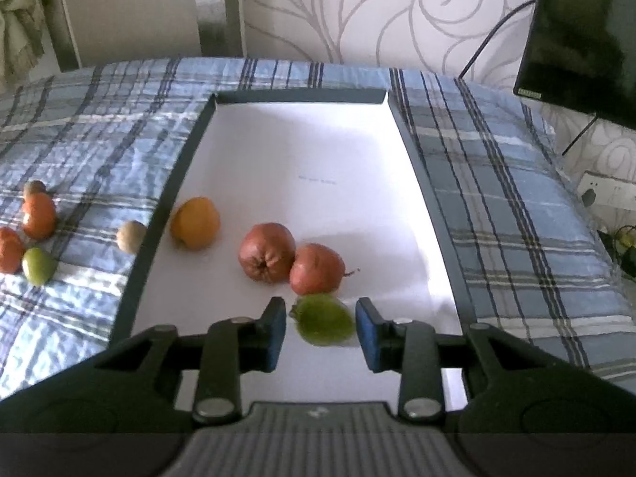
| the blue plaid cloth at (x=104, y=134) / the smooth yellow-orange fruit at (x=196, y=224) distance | 0.238 m. |
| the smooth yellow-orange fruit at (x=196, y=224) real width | 0.033 m. |
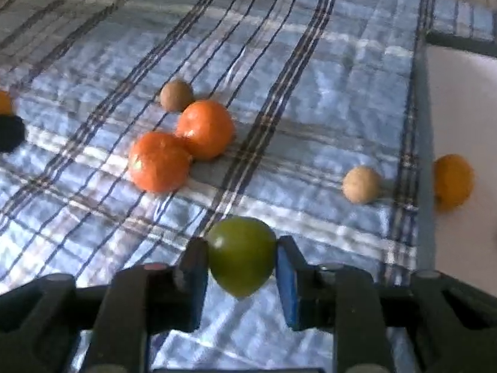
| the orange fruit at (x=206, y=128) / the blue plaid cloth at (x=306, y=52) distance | 0.158 m. |
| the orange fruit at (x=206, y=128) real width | 0.035 m. |
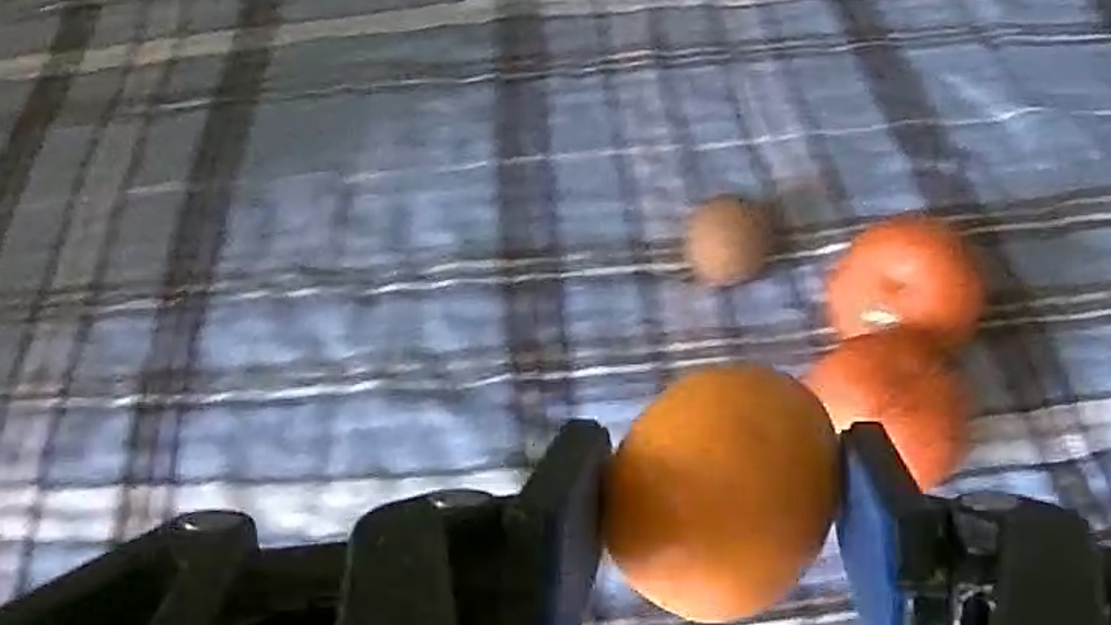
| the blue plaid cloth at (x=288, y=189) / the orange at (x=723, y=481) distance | 0.253 m. |
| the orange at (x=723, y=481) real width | 0.028 m. |
